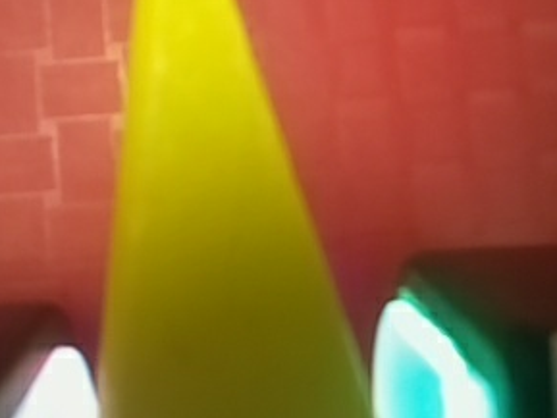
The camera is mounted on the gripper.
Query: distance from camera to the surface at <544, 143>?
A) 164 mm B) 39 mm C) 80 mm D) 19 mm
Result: C
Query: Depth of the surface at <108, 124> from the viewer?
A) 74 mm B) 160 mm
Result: A
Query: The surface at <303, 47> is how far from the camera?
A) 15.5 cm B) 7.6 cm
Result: B
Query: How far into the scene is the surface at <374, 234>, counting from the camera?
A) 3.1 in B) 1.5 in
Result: A
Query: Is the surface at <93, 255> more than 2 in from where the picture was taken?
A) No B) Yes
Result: B
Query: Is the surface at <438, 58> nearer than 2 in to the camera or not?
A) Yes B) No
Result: B
